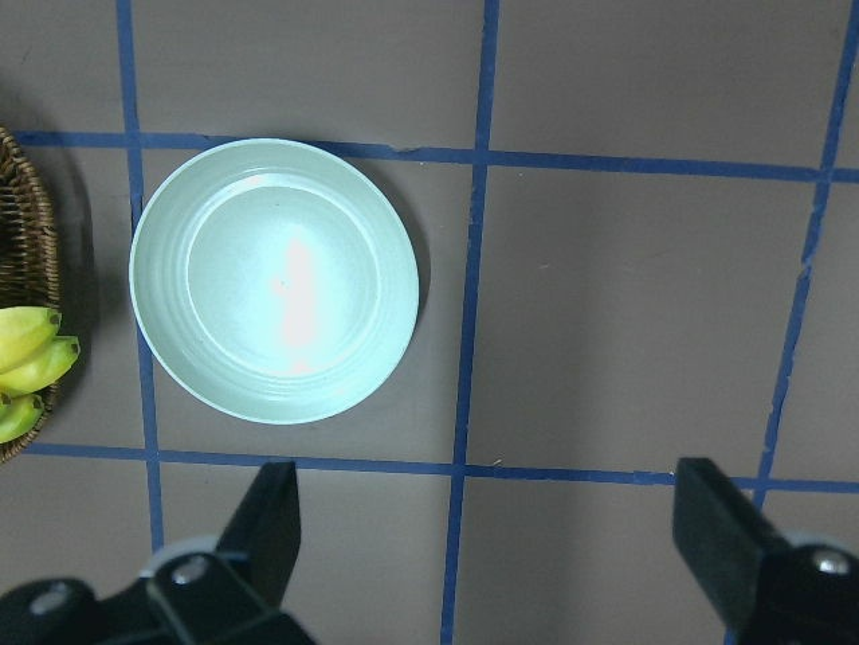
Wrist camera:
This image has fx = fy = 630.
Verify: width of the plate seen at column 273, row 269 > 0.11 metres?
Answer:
Yes
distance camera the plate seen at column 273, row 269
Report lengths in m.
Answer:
About 0.443 metres
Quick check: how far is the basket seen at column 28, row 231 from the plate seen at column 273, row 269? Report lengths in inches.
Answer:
About 6.7 inches
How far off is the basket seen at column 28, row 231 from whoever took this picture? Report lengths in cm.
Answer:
About 43.3 centimetres
